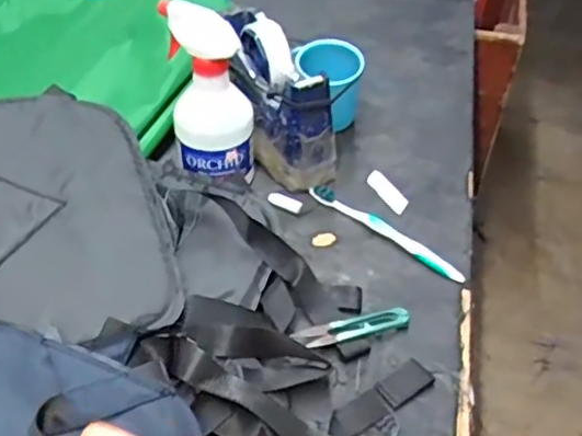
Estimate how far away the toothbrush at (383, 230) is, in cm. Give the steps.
Edge pixels: (312, 188), (466, 280)
Real span parallel to the image plane ≈ 17.6 cm
Apparent span = √((466 - 312)² + (280 - 188)²) = 179 px
Focal length ≈ 650 px
Depth = focal length · real span / apparent span = 650 · 17.6 / 179 = 63.9 cm
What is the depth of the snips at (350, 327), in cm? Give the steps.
Edge pixels: (295, 340), (409, 314)
Real span parallel to the image plane ≈ 10.0 cm
Apparent span = √((409 - 295)² + (340 - 314)²) = 117 px
Depth = focal length · real span / apparent span = 650 · 10.0 / 117 = 55.6 cm
